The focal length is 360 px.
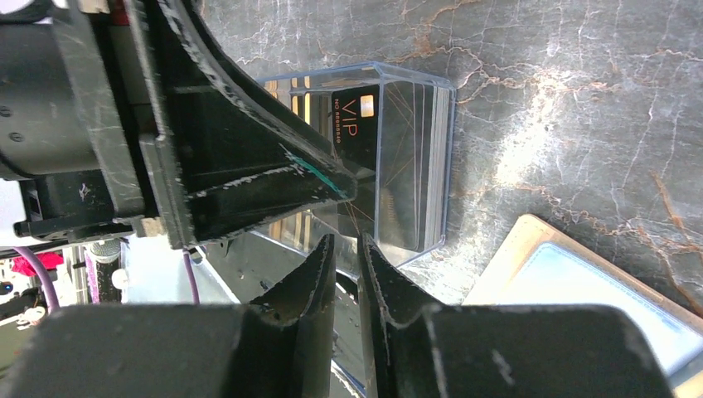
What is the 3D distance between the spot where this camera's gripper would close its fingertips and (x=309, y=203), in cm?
3.4

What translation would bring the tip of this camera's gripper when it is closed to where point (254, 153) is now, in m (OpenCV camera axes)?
(-0.040, -0.037, 0.005)

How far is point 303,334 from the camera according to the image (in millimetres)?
47

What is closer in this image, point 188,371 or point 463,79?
point 188,371

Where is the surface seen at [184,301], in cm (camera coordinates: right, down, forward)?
(-23.3, 14.2, 50.1)

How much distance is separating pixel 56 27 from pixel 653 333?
22.6cm

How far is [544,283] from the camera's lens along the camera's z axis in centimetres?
15.6

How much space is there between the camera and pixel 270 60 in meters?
0.288

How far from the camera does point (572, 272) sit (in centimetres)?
14.9

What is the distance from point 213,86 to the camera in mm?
134

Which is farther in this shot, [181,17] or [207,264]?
[207,264]

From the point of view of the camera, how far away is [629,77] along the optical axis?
0.442 feet

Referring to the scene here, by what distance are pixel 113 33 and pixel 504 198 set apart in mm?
171

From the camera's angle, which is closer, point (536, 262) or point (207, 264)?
point (536, 262)

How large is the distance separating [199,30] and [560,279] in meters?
0.175

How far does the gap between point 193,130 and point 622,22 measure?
0.556 ft

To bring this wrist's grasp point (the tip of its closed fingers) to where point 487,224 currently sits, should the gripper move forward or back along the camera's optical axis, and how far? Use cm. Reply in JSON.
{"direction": "forward", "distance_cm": 3.3}

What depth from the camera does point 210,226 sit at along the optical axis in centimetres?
15.3

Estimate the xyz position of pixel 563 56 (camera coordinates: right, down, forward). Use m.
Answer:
(0.089, -0.060, 0.149)

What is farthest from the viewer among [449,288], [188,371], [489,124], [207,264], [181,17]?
[207,264]

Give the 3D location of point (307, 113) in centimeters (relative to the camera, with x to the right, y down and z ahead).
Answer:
(-2.5, -5.3, 21.8)

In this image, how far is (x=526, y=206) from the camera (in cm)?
16.8

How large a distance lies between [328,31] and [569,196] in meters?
0.178

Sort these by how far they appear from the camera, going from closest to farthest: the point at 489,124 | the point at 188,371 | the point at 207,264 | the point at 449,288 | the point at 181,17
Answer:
1. the point at 188,371
2. the point at 181,17
3. the point at 489,124
4. the point at 449,288
5. the point at 207,264

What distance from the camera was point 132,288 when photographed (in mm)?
696

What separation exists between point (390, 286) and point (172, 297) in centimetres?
54.1

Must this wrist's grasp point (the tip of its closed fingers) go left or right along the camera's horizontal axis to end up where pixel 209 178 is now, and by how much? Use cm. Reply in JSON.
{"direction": "left", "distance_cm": 5.8}
